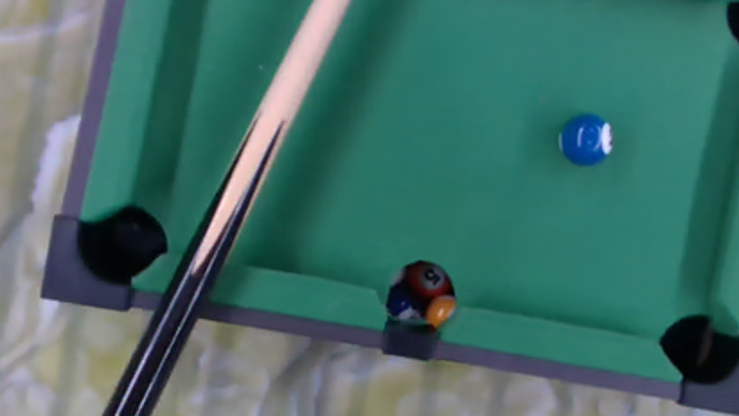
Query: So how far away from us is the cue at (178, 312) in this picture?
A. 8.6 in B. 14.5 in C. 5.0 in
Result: B. 14.5 in
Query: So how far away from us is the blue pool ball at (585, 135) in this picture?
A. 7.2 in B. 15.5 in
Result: B. 15.5 in
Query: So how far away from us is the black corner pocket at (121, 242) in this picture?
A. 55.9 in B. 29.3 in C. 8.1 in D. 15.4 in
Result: D. 15.4 in
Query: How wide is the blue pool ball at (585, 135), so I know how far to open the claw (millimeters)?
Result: 24 mm
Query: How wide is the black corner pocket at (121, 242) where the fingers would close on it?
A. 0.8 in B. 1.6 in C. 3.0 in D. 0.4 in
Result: B. 1.6 in
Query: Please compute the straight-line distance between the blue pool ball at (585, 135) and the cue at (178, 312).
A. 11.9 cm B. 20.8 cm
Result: B. 20.8 cm
